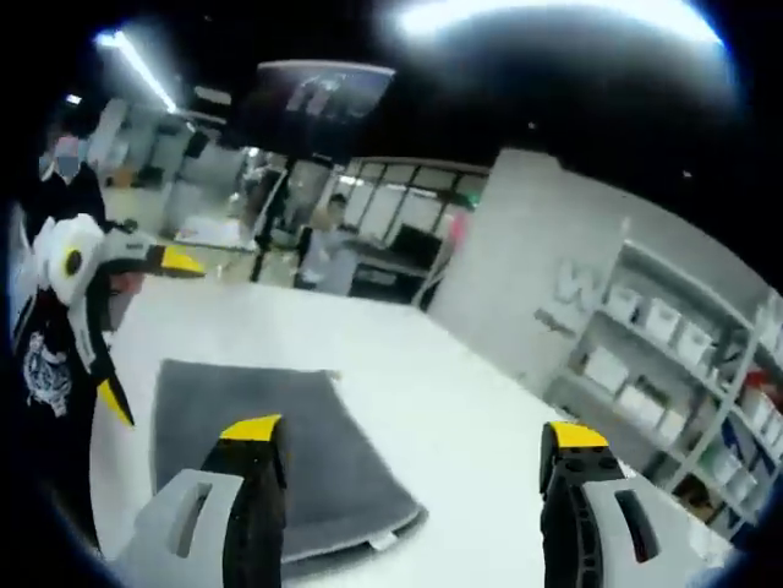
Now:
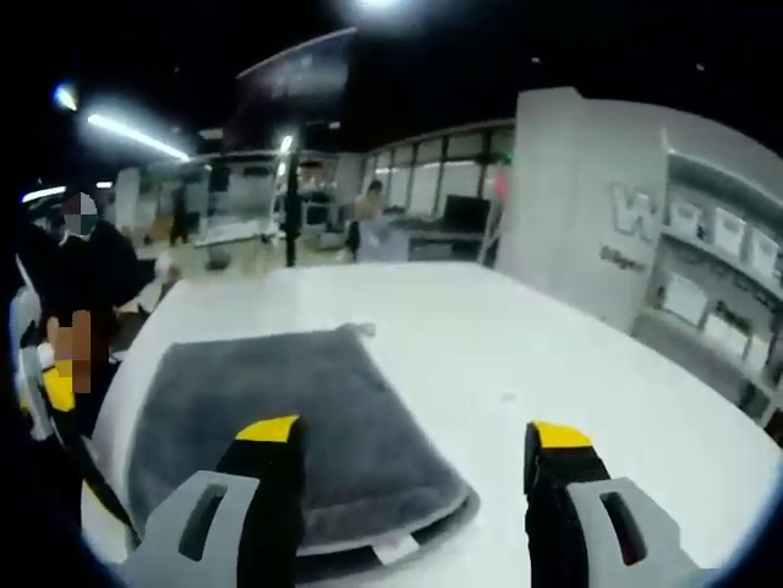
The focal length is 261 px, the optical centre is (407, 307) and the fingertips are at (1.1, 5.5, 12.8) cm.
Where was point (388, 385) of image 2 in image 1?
[355, 423]
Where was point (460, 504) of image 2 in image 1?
[414, 517]
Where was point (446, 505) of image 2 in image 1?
[403, 518]
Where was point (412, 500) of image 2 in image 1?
[376, 513]
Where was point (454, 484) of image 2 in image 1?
[408, 503]
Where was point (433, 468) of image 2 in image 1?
[392, 492]
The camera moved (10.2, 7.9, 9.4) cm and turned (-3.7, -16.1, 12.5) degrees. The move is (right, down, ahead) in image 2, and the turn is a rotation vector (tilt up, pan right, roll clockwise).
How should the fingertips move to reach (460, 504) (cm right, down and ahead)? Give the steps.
Match in image 1: (414, 517)
Lens distortion: too large to triangulate
Depth ≈ 16.2 cm
Right of the camera ≈ 4.2 cm
Down from the camera ≈ 15.8 cm
From the fingertips = (right, down, depth) − fingertips = (4.2, 15.8, 16.2) − (1.1, 5.5, 12.8) = (3.1, 10.3, 3.4) cm
Between the fingers? no
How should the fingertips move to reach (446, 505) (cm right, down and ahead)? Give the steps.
Match in image 1: (403, 518)
Lens distortion: too large to triangulate
Depth ≈ 16.0 cm
Right of the camera ≈ 3.0 cm
Down from the camera ≈ 15.6 cm
From the fingertips = (right, down, depth) − fingertips = (3.0, 15.6, 16.0) − (1.1, 5.5, 12.8) = (1.9, 10.1, 3.2) cm
Between the fingers? no
